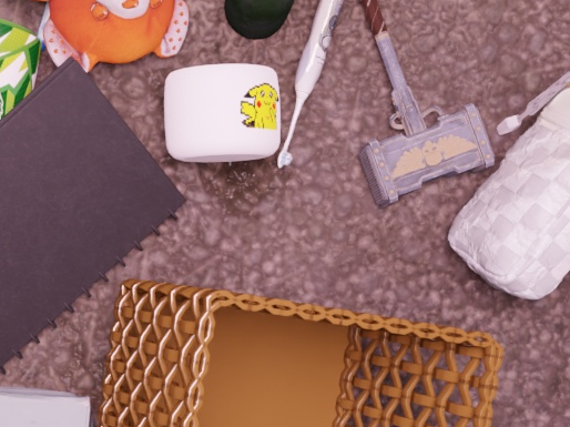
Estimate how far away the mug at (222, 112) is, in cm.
83.5
